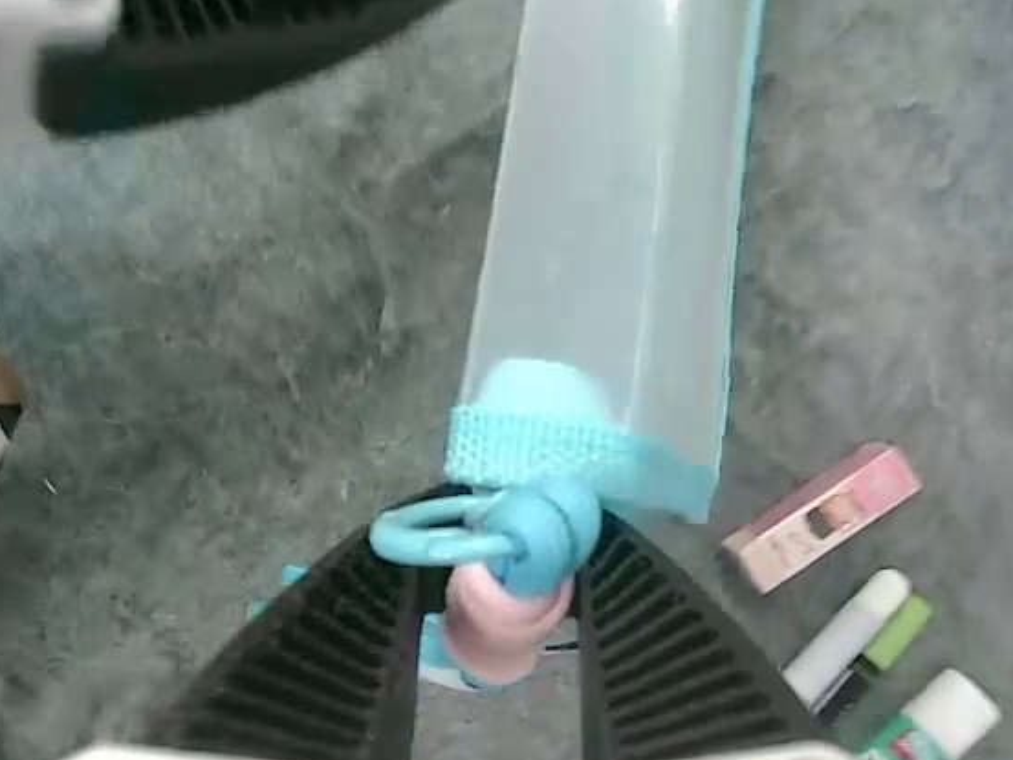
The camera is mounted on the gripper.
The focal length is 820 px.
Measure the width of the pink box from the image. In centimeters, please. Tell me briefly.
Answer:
The true width of the pink box is 2.0 centimetres.
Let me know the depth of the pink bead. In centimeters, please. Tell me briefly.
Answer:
In this image, the depth of the pink bead is roughly 11.2 centimetres.
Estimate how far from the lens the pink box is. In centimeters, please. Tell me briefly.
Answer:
From where the picture was taken, the pink box is about 25.0 centimetres away.
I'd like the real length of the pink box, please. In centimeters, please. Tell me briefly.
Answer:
Measured along its longest side, the pink box is about 6.0 centimetres.
